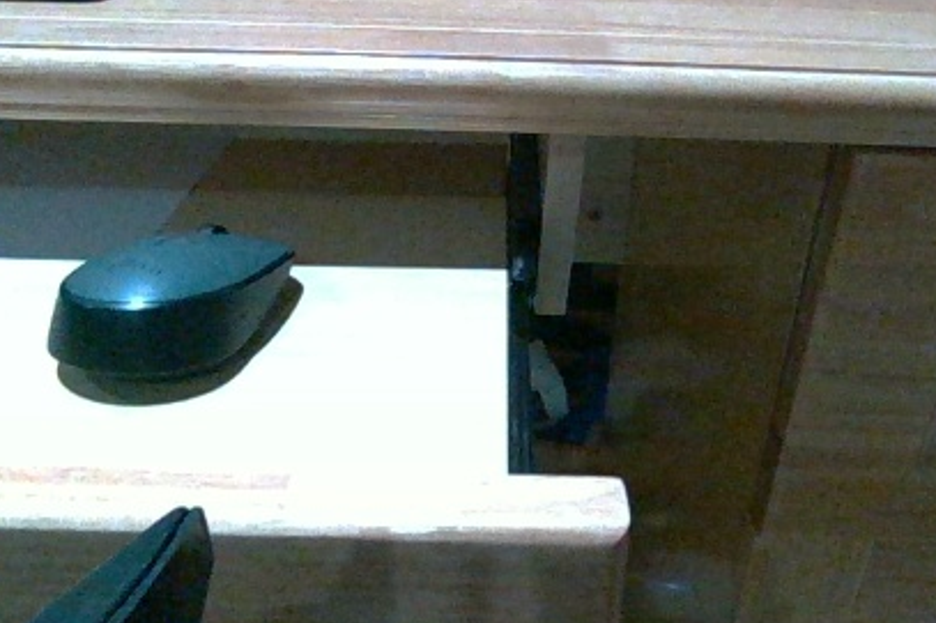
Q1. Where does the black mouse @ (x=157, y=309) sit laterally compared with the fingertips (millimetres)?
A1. left 103 millimetres

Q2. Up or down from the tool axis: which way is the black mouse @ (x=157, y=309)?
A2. down

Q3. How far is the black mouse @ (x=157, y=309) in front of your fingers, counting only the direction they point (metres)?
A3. roughly 0.156 metres

